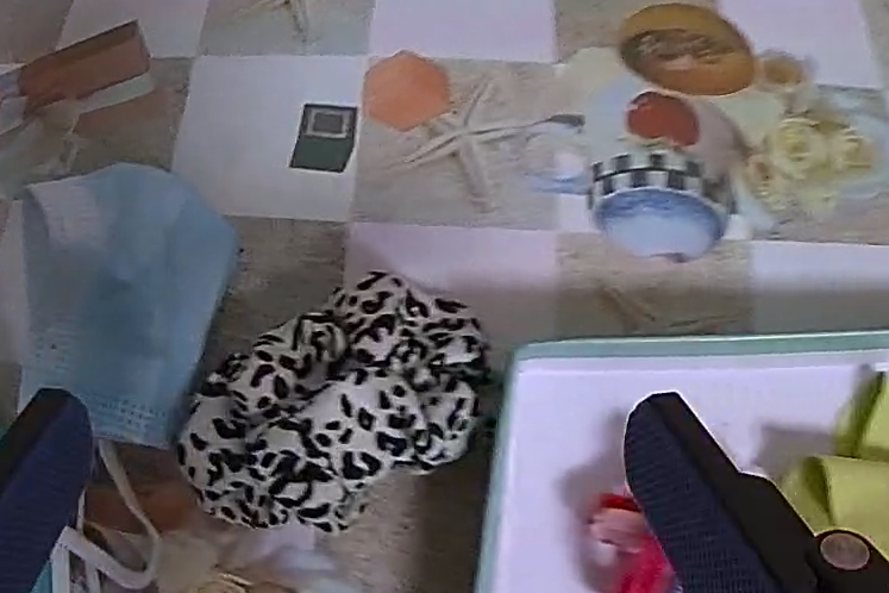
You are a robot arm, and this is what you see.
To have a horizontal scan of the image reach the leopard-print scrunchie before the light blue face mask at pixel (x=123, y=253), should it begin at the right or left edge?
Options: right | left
right
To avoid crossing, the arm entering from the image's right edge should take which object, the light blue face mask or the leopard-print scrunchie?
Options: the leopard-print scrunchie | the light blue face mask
the leopard-print scrunchie
